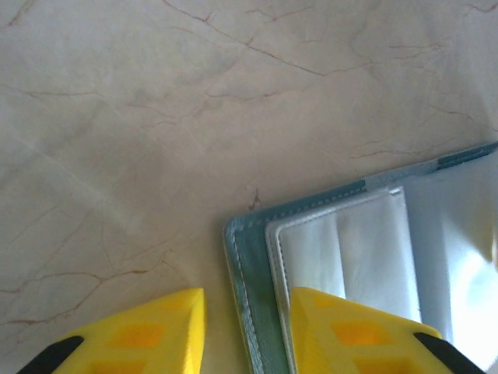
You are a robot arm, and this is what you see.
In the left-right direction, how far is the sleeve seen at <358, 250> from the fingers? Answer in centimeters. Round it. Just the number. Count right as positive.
4
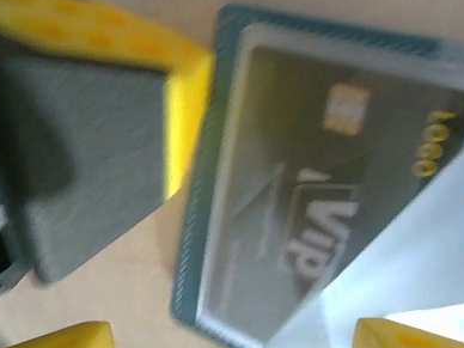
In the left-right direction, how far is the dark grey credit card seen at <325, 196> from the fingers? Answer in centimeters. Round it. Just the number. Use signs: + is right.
3
